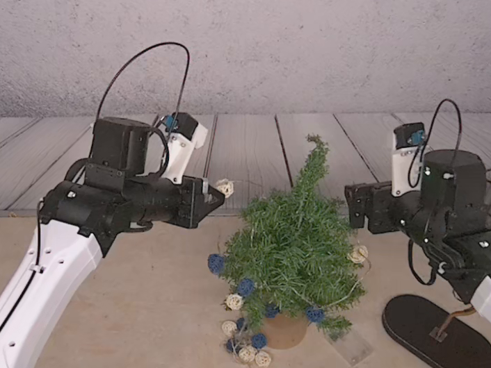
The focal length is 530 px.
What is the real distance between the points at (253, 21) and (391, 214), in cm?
46.1
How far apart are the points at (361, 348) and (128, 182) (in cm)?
59.7
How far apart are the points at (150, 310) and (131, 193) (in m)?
0.468
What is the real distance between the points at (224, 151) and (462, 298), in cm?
68.1
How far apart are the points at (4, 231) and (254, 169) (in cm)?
59.7
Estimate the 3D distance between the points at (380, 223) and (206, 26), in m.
0.491
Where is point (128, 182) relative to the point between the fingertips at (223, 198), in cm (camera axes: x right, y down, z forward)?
-12.1, -0.6, -12.3
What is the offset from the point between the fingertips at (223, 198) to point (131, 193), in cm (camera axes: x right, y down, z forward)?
-11.6, 0.7, -13.0
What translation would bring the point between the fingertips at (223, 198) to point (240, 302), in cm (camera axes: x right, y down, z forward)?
3.2, 16.5, 12.3
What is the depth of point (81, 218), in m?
0.549
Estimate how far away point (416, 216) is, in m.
0.654
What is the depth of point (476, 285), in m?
0.548
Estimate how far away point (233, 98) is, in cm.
105.8
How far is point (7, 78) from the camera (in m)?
1.021
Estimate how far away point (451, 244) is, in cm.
57.0
